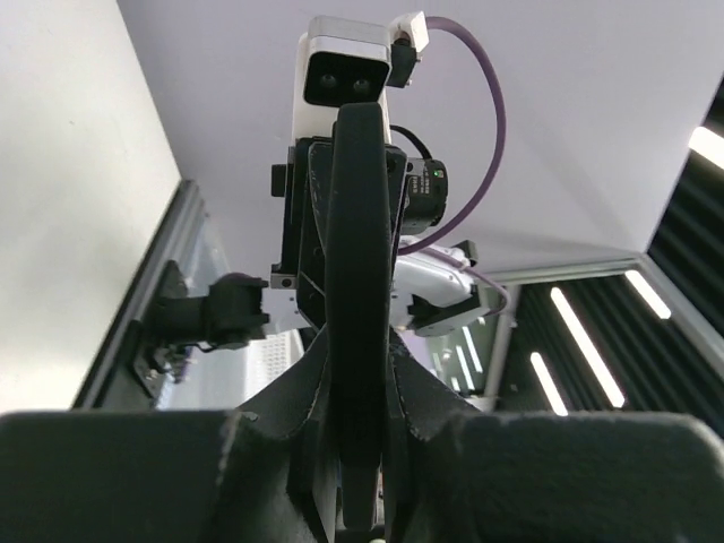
Of the phone case seen at (360, 250) and pixel (74, 232), the one with the larger depth is pixel (74, 232).
Of pixel (682, 87) and pixel (377, 286), the one with the larger depth is pixel (682, 87).
Of pixel (273, 82) and pixel (272, 487), the one with the larger depth is pixel (273, 82).
